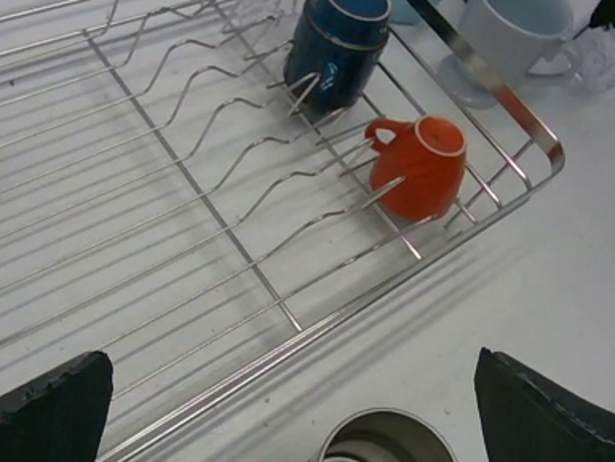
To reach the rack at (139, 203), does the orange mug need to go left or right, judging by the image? left
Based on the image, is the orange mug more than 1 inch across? Yes
